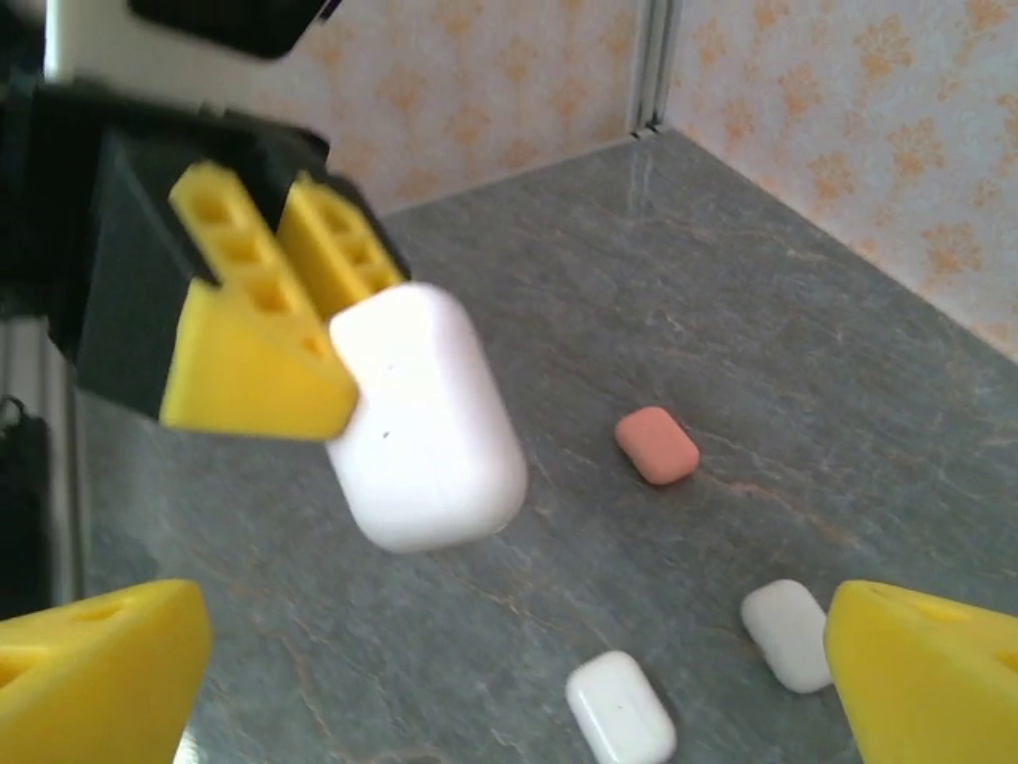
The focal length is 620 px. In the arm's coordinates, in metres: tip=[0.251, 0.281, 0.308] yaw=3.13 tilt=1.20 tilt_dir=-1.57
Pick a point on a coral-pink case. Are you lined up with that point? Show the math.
Coral-pink case: at (657, 444)
Spot straight below the gripper: below the picture
Error right in the picture ≈ 0.092 m
Error up in the picture ≈ 0.228 m
Picture right, in the arm's axes = (cos(yaw), sin(yaw)) = (cos(3.13), sin(3.13)) = (-1.000, 0.012)
Picture up, in the arm's axes = (-sin(yaw), cos(yaw)) = (-0.012, -1.000)
Move = error right * picture right + error up * picture up = 0.092 * (-1.000, 0.012) + 0.228 * (-0.012, -1.000) = (-0.095, -0.227) m
New position = tip + move = (0.251, 0.281) + (-0.095, -0.227) = (0.156, 0.054) m
Length of the move = sqrt((-0.095)^2 + (-0.227)^2) = 0.246 m
Lined up (within 0.02 m)? 0.246 >= 0.02, so no
